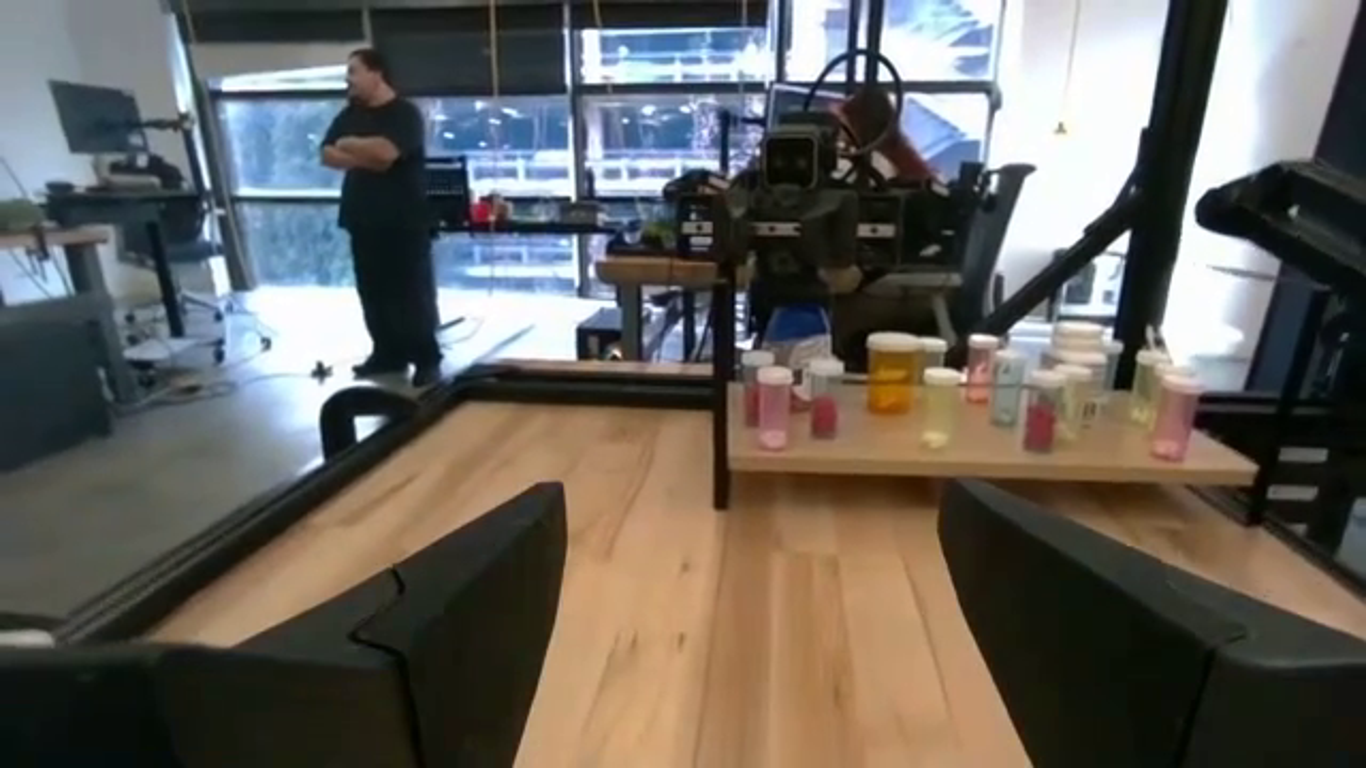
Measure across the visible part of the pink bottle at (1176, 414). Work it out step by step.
Real size ≈ 6.6 cm
Edges: (1167, 460), (1184, 377)
Apparent size = √((1184 - 1167)² + (460 - 377)²) = 85 px
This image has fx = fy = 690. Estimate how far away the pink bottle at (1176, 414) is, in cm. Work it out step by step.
Depth = focal length · real size / apparent size = 690 · 6.6 / 85 = 53.6 cm
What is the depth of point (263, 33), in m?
4.17
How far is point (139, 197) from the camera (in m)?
3.60
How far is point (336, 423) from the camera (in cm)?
68.9
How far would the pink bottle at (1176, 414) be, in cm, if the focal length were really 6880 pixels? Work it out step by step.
Depth = focal length · real size / apparent size = 6880 · 6.6 / 85 = 534.2 cm
